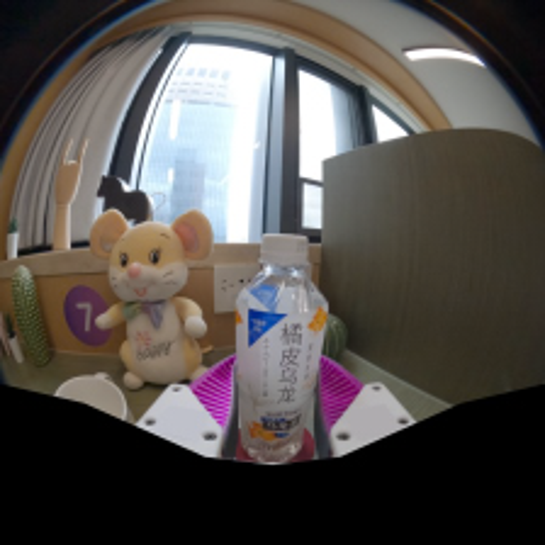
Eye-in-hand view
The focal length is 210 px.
[request] For this image, determine the depth of the spot at column 254, row 215. Answer in cm. Round it. Spell it out.
[reply] one hundred eight centimetres
[request] The spot at column 366, row 302 — depth? Answer in cm. Round it. Spell it out.
[reply] thirty-six centimetres
[request] For the spot at column 307, row 220 and the spot at column 100, row 327, how much farther from the camera is the first? Answer in cm. Round it. Spell it out.
[reply] eighty-eight centimetres
[request] I'd like the distance from the camera to the spot at column 217, row 176. Answer in cm. Round it. Spell it out.
[reply] ninety-four centimetres
[request] Camera-to-spot at column 351, row 120 range? Answer in cm. Round it. Spell it out.
[reply] one hundred twenty-two centimetres
